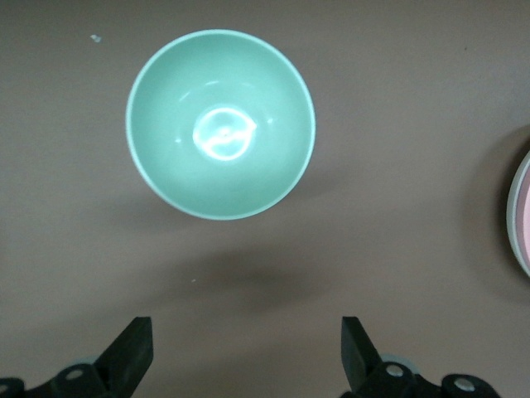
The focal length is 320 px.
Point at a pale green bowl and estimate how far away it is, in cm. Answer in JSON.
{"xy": [221, 124], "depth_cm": 27.3}
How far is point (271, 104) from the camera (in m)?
0.264
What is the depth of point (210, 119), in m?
0.270
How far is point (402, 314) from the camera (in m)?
0.328
